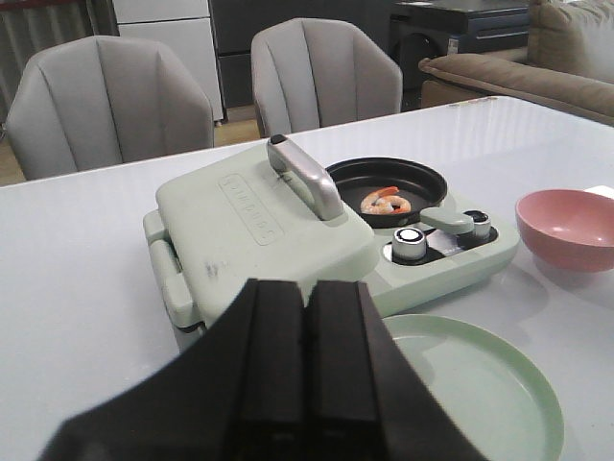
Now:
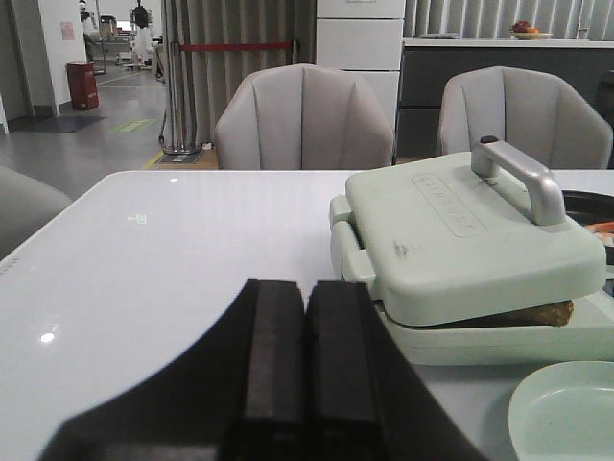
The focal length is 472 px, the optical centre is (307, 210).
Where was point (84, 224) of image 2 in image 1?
out of view
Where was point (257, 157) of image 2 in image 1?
[66, 149]
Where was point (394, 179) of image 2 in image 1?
[202, 185]
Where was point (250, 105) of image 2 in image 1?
[43, 92]
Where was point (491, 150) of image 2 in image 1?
[280, 151]
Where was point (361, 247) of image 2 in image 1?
[178, 269]
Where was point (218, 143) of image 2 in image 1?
[13, 143]
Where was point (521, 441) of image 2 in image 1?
hidden
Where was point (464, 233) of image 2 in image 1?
[266, 240]
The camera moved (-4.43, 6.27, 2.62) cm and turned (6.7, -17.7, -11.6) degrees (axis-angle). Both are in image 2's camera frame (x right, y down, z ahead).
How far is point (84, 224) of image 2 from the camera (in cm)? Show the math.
Match in image 1: out of view, so can't triangulate
Depth ≈ 66.4 cm
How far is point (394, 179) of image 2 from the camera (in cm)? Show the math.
Match in image 1: (202, 185)
Lens distortion: small
Without the rotation = (202, 185) rotated by (-6.7, 17.7, 11.6) degrees = (350, 235)
Disparity in y = 235 - 179 = 56 px
Pixels from centre = 235 - 210 = 25 px
Depth = (focal length * move down - pixels from centre * move ahead) / disparity = (472 * 6.27 - 25 * 2.62) / 56 = (2959.44 - 65.5) / 56 = 2893.94 / 56 = 51.7 cm
